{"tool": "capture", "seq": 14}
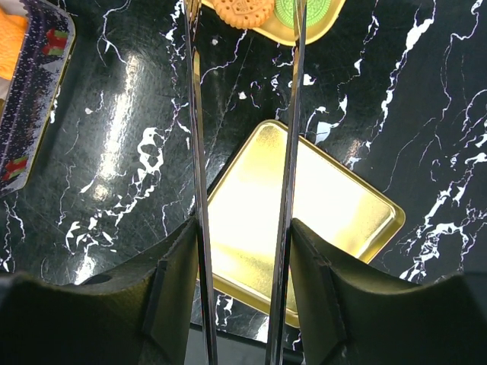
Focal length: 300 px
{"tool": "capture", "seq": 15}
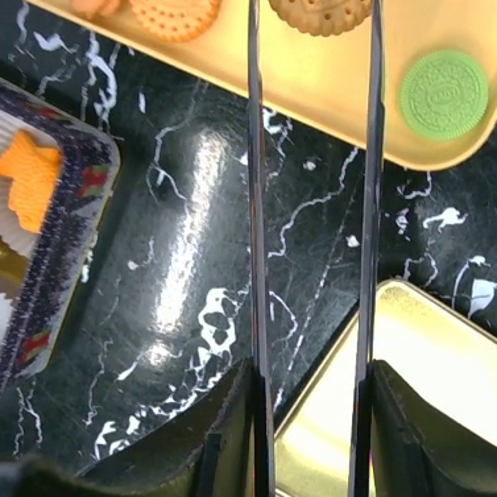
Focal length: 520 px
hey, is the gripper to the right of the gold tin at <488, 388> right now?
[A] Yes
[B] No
[B]
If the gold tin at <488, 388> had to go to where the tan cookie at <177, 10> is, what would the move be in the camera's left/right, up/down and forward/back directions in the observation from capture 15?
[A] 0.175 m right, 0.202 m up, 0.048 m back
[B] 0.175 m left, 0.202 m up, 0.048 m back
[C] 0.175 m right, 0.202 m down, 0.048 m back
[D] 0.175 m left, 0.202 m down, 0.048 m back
[B]
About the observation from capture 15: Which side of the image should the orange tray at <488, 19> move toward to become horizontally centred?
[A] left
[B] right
[A]
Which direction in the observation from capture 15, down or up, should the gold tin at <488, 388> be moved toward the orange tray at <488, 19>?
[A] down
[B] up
[B]
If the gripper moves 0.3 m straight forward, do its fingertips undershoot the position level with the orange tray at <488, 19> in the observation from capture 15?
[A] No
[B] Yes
[A]
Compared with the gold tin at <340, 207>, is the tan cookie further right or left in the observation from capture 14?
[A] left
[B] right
[A]
